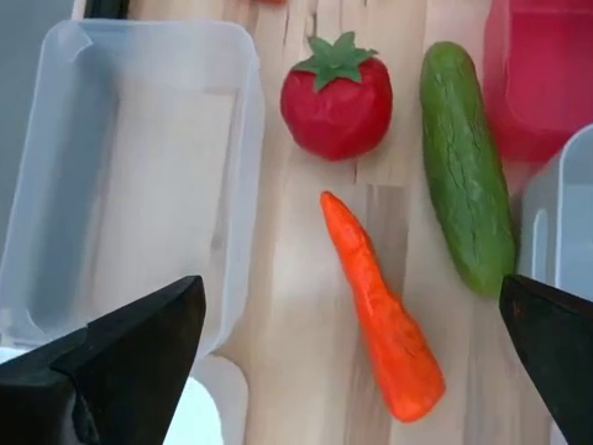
what is distance of the red tomato near 337,95 to the camera
Use m. Leave out the unit. -> 0.218
Looking at this photo, would you say the orange carrot near 381,314 is nearer to the camera than the spot at pixel 130,179? -> Yes
What is the direct line distance between the red tomato near 337,95 and the orange carrot near 381,314? Use m. Leave out the unit. -> 0.125
In three-dimensional space, how far apart are the green cucumber near 468,161 and the spot at pixel 273,116? Use m. Leave out the unit. -> 0.137
i need the depth for the green cucumber near 468,161
Use m. Leave out the unit. -> 0.223
I want to know how far the spot at pixel 445,278 is from the camera. Use m. Leave out the unit. -> 0.254
How far does the camera sit from the spot at pixel 273,116? Use m. Leave out the unit. -> 0.288
